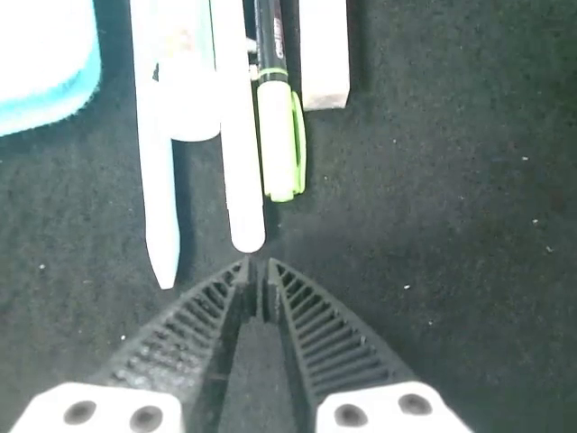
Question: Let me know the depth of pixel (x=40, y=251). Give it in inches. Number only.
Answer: 6.2

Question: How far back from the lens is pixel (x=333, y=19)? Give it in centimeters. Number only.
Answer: 15.0

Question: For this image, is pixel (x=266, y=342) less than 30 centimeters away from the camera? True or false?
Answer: true

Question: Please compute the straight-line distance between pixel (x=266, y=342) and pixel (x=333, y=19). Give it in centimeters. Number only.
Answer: 12.1

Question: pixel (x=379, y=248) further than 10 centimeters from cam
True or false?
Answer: true

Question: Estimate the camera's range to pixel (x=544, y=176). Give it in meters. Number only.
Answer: 0.148

